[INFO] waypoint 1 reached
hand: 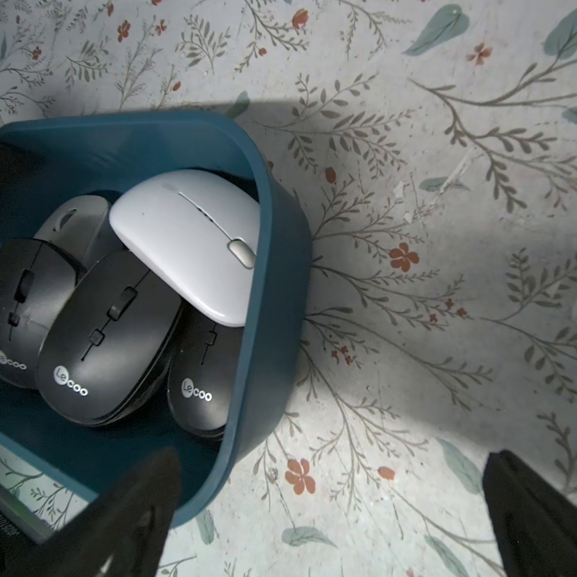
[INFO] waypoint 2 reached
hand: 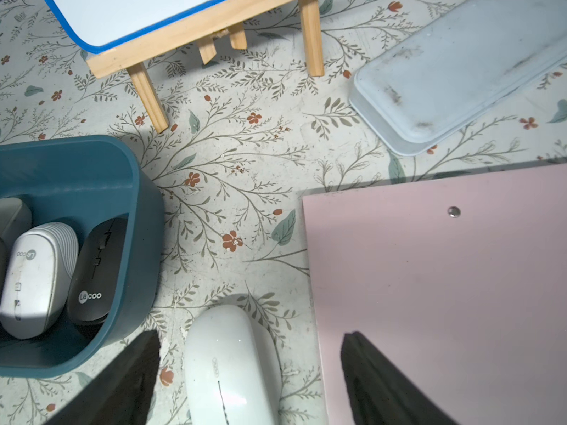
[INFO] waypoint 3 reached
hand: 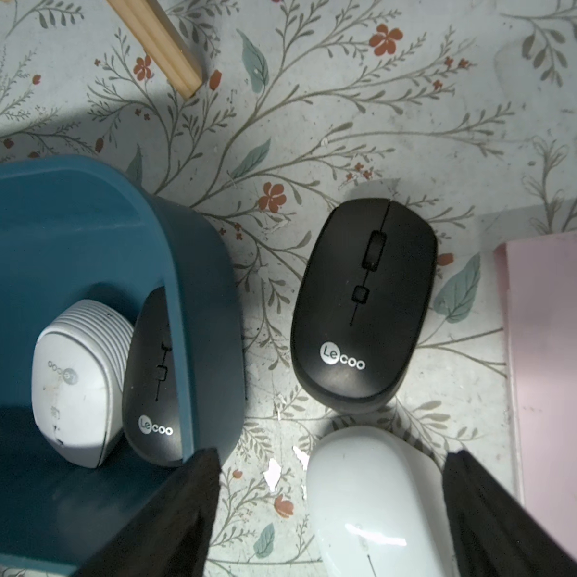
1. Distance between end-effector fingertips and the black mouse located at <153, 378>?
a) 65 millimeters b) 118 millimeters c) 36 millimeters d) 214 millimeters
b
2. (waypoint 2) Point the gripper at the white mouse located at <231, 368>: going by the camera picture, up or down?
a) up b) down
b
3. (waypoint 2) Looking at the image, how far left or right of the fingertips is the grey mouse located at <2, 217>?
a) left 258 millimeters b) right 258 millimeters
a
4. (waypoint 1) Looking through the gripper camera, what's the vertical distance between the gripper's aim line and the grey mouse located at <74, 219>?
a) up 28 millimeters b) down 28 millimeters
a
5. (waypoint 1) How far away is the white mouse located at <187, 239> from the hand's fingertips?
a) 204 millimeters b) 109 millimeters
b
